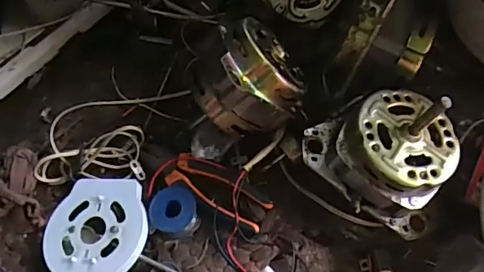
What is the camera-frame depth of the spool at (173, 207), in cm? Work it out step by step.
Edge pixels: (175, 185), (175, 236)
Physical size across the view ≈ 6.0 cm
Apparent size = 236 - 185 = 51 px
Focal length ≈ 470 px
Distance from the camera = focal length × physical size / apparent size = 470 × 6.0 / 51 = 55.3 cm
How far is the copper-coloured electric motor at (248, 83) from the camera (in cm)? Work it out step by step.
Edge pixels: (212, 32), (281, 126)
Physical size across the view ≈ 13.7 cm
Apparent size = √((281 - 212)² + (126 - 32)²) = 117 px
Distance from the camera = focal length × physical size / apparent size = 470 × 13.7 / 117 = 55.0 cm
